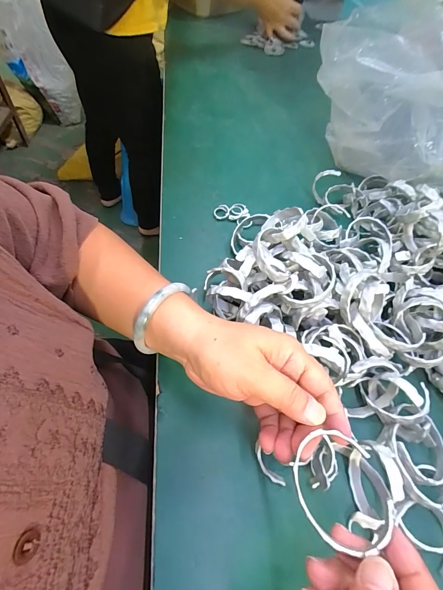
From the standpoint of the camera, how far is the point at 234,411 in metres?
0.285

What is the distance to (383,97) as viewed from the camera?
1.157 ft

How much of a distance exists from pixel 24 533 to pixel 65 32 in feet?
2.830

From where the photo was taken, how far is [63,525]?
167 millimetres

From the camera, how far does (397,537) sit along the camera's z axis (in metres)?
0.175

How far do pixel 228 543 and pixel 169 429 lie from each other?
0.094 meters

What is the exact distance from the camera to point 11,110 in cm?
131.7

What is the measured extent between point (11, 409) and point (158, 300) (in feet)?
0.382

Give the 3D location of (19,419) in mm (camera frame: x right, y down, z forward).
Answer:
(-104, 64, 156)

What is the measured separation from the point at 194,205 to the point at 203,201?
0.016 m

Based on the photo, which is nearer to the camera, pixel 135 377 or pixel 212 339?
pixel 212 339

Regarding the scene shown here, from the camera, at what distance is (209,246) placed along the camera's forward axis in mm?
387

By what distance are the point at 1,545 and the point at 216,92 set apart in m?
0.697

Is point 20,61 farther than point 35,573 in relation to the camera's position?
Yes

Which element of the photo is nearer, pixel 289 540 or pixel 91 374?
pixel 91 374

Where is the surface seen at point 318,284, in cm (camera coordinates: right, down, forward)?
(9.6, -1.1, 29.4)

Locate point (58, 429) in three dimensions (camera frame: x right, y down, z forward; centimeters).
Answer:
(-9.4, 7.6, 17.4)

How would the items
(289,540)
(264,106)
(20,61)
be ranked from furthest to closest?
(20,61) > (264,106) > (289,540)

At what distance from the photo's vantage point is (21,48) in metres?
1.219

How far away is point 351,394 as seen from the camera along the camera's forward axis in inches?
11.91

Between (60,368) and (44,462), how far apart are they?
5.1 cm

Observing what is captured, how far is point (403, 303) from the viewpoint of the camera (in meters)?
0.309

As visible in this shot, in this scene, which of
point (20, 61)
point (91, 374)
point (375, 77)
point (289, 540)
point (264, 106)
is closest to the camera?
point (91, 374)
